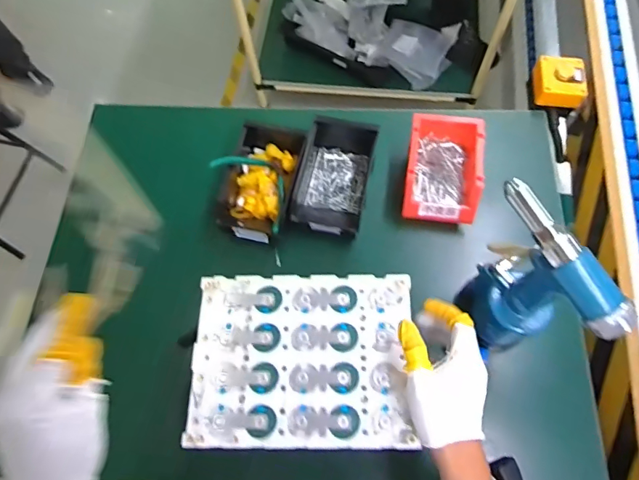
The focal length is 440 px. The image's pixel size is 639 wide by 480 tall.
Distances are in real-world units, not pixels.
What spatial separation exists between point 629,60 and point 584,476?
743 mm

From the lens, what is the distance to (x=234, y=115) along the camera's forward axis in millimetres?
808

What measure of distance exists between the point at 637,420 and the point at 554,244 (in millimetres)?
322

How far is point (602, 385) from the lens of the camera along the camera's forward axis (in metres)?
0.619

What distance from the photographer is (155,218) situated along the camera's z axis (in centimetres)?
83.3

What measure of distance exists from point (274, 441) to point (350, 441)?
3.05 inches

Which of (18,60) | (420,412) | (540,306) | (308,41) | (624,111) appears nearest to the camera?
(420,412)

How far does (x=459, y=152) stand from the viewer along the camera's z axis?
2.315ft

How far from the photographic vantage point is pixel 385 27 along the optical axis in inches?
66.15

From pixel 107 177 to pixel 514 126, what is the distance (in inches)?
29.50

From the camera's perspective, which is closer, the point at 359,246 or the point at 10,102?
the point at 359,246

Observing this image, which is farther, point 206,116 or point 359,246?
point 206,116

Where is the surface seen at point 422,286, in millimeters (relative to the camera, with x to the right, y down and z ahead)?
(174, 78, 741)

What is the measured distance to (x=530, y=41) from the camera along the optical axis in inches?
54.49

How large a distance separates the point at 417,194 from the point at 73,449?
53.9cm

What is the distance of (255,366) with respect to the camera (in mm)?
481

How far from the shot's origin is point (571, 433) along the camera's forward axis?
0.620 metres

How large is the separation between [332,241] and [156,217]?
1.164 feet

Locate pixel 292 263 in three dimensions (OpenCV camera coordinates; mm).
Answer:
(-42, 37, 697)

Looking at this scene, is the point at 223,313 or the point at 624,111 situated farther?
the point at 624,111

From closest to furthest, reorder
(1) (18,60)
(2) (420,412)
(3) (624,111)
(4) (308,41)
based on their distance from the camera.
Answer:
(2) (420,412) < (3) (624,111) < (4) (308,41) < (1) (18,60)

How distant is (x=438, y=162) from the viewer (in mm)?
687

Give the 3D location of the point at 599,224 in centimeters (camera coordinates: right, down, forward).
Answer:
(44.0, -2.5, 68.0)
